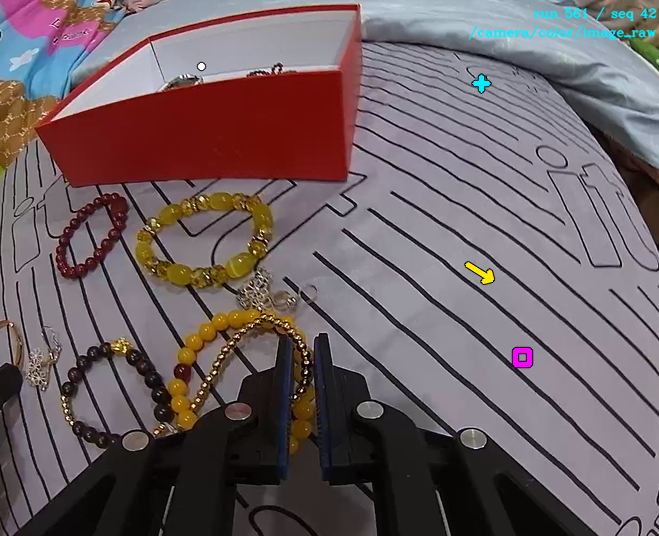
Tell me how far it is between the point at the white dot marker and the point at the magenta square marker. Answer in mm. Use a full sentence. The point at the white dot marker and the point at the magenta square marker sit about 373 millimetres from each other.
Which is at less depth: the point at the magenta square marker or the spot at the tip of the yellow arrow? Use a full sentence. Between the point at the magenta square marker and the spot at the tip of the yellow arrow, the one more in the foreground is the point at the magenta square marker.
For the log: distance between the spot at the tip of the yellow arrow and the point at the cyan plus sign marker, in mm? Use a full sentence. The spot at the tip of the yellow arrow and the point at the cyan plus sign marker sit about 217 millimetres from each other.
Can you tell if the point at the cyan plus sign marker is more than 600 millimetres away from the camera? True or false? false
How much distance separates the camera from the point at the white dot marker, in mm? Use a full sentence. The camera is separated from the point at the white dot marker by 288 millimetres.
